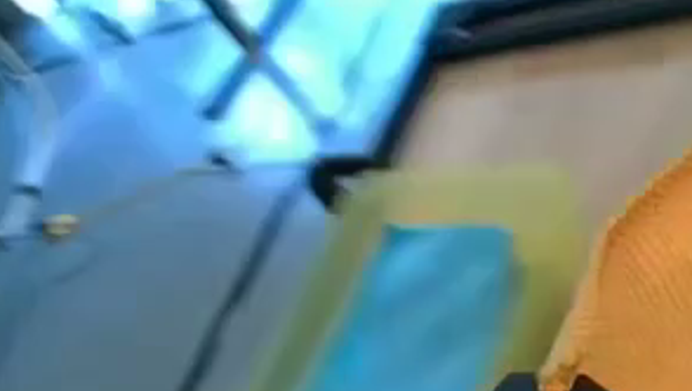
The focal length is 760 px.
The distance from the surface at (69, 295) to the surface at (660, 71) is 8.4 feet.
In this image, the depth of the surface at (229, 149) is roughly 9.5 feet.
Between the surface at (318, 5) and the surface at (300, 370), the nearer to the camera turns out to be the surface at (300, 370).
Of the surface at (660, 71) and the surface at (243, 279), the one farther from the camera is the surface at (243, 279).
Looking through the camera, the surface at (278, 279) is about 7.2 feet away.
In this image, the depth of the surface at (69, 295) is roughly 9.2 feet.
